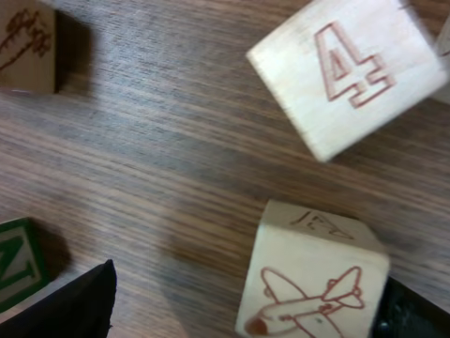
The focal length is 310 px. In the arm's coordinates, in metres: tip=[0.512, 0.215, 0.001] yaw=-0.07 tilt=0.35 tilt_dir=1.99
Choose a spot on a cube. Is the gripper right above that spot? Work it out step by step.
Cube: at (319, 266)
Where the gripper would land: (241, 265)
Offset right in the image ≈ 0.023 m
Offset up in the image ≈ 0.015 m
Image right, in the arm's axes = (cos(yaw), sin(yaw)) = (cos(-0.07), sin(-0.07)) = (0.998, -0.070)
Image up, in the arm's axes = (-sin(yaw), cos(yaw)) = (0.070, 0.998)
Move = offset right × image right + offset up × image up = 0.023 × (0.998, -0.070) + 0.015 × (0.070, 0.998) = (0.024, 0.013) m
Goal = tip + move = (0.512, 0.215) + (0.024, 0.013) = (0.536, 0.228) m
Distance to move = √(0.024² + 0.013²) = 0.027 m
Lined up (within 0.02 m)? 0.027 ≥ 0.02, so no
